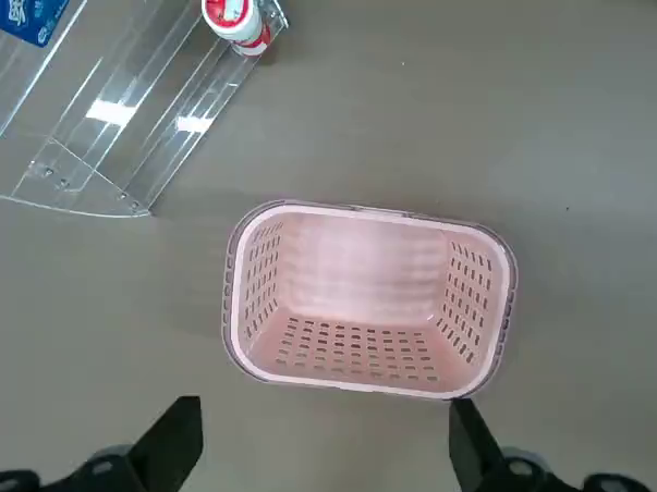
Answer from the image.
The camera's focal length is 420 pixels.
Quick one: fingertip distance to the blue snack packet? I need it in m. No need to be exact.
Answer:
roughly 0.39 m
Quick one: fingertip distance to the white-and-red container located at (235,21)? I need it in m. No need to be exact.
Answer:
roughly 0.42 m
